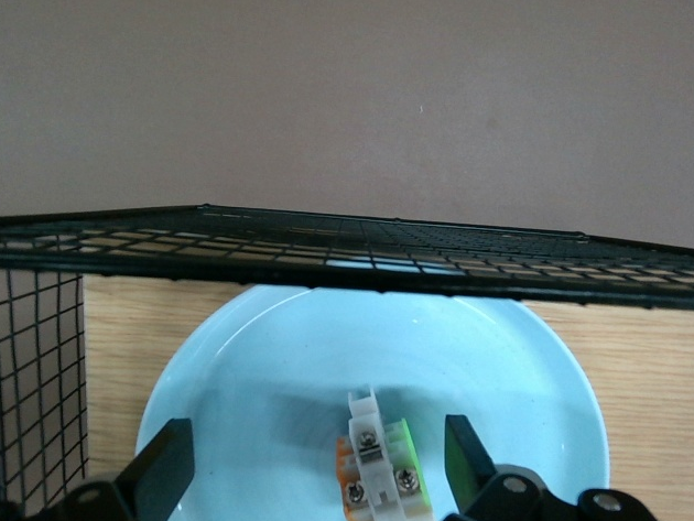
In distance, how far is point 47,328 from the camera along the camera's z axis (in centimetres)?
34.5

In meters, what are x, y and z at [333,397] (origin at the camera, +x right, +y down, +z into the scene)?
(-0.006, 0.058, 0.179)

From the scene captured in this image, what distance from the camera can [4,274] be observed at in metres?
0.338

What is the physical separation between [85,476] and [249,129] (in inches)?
9.38

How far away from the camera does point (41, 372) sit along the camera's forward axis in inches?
13.55

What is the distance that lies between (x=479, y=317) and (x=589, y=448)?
7.3 centimetres

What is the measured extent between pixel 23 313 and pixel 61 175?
117mm

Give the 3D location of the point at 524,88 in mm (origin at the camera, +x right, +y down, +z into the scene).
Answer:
(132, -127, 315)

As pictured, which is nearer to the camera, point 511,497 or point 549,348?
point 511,497

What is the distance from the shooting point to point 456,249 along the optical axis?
0.634 ft

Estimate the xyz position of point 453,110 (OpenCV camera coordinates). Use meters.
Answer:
(0.079, -0.111, 0.317)

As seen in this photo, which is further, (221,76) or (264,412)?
(221,76)

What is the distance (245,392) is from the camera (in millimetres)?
176

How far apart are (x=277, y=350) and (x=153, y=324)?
53 millimetres

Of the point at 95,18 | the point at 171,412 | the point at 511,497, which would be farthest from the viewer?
the point at 95,18

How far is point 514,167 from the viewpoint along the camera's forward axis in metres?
0.324

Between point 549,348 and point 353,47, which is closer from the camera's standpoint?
point 549,348

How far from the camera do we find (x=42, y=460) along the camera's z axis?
361 mm

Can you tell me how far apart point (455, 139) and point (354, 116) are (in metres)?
0.078

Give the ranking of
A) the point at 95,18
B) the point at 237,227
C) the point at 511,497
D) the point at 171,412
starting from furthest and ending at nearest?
the point at 95,18 → the point at 237,227 → the point at 171,412 → the point at 511,497

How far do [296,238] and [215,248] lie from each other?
0.193 ft

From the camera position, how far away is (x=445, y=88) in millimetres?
315

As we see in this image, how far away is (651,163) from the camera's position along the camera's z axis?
32.5 cm
